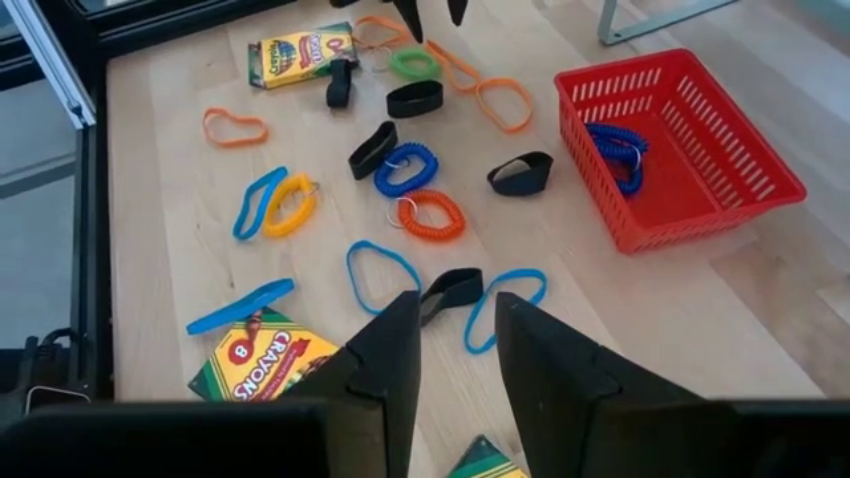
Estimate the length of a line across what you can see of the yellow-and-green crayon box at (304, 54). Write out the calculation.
Physical size ≈ 11.2 cm
Edges: (248, 68), (352, 44)
Apparent size = sqrt((352 - 248)^2 + (68 - 44)^2) = 107 px
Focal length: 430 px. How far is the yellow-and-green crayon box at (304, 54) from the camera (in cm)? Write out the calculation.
Distance from the camera = focal length * physical size / apparent size = 430 * 11.2 / 107 = 45.0 cm
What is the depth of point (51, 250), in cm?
138.5
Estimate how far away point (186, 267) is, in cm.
34.4
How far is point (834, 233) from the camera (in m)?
0.314
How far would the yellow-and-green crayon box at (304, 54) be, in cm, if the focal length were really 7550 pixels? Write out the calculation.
Distance from the camera = focal length * physical size / apparent size = 7550 * 11.2 / 107 = 790.3 cm
